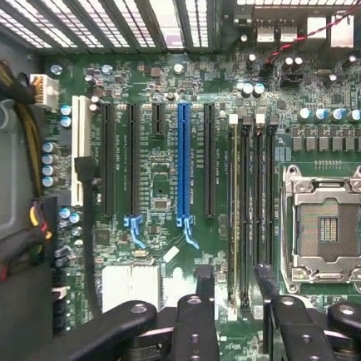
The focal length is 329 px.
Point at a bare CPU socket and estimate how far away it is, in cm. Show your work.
Position in the image: (327, 228)
Edges: (328, 177), (328, 282)
Size in the image = 282 - 177 = 105 px
Real size ≈ 8.4 cm
Depth = focal length * real size / size in the image = 329 * 8.4 / 105 = 26.3 cm
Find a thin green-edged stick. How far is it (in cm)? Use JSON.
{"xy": [236, 210], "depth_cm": 26.3}
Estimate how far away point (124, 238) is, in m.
0.265
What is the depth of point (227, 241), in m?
0.265
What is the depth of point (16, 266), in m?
0.214
